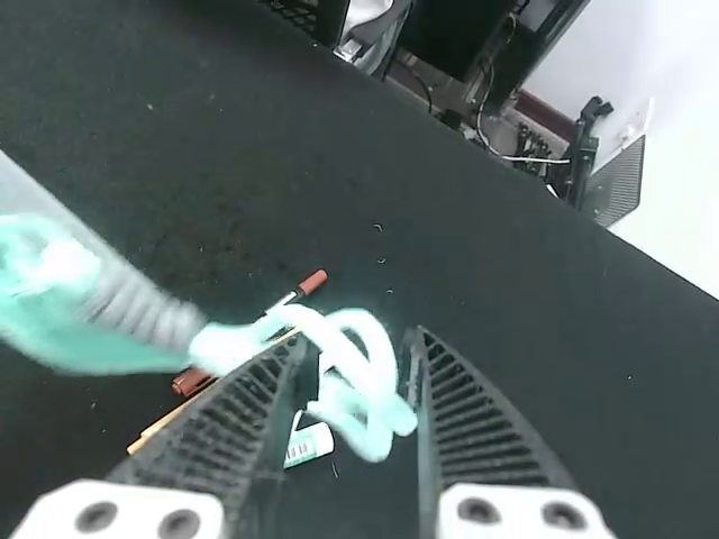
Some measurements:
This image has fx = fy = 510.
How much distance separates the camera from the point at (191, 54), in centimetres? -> 48.1 centimetres.
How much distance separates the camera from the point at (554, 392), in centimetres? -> 41.9 centimetres.
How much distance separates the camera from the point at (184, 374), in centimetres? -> 33.9 centimetres.
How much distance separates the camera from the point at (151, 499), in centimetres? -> 7.6 centimetres.
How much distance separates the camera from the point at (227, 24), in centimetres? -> 51.3 centimetres.
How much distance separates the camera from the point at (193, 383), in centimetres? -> 33.7 centimetres.
